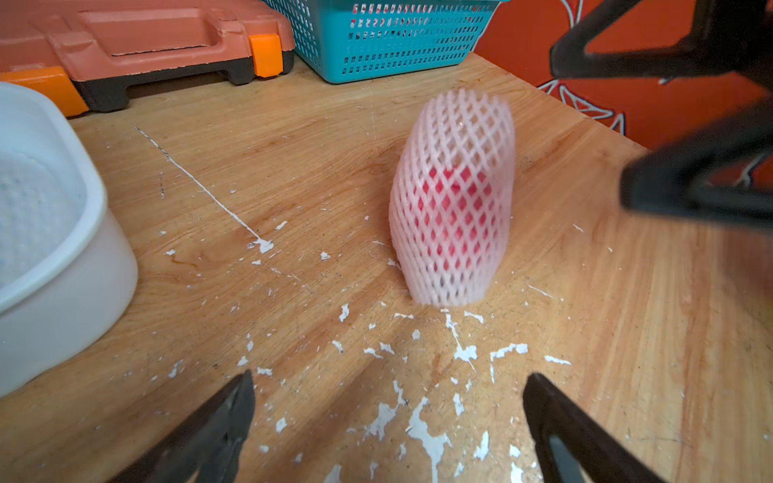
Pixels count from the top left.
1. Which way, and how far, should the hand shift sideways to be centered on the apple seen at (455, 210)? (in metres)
right by 0.037 m
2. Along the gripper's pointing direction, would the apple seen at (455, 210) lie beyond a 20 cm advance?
no
